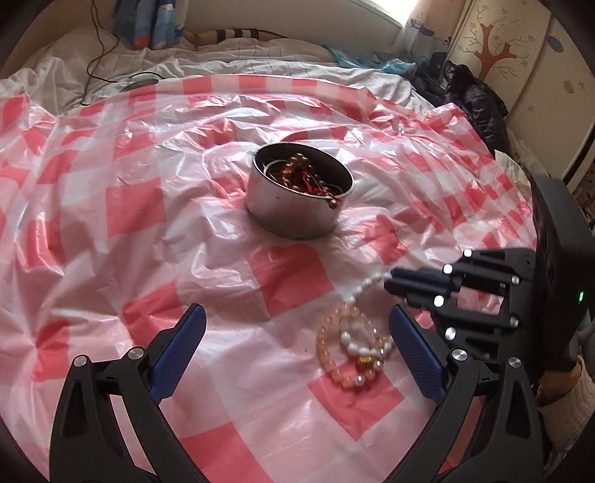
- how much farther pixel (186, 418) is than pixel (138, 408) (m): 0.052
- how much farther pixel (426, 169) is than pixel (206, 425) (m): 0.262
- how much farther pixel (353, 96) is than pixel (109, 203) (m): 0.315
- straight-line distance pixel (109, 203) to pixel (353, 96) (m): 0.543
- pixel (372, 342) depth estimate (m): 0.164
- pixel (206, 425) to pixel (186, 418) straight line (m): 0.012
- point-to-point distance pixel (372, 342)–pixel (426, 169) (m): 0.336
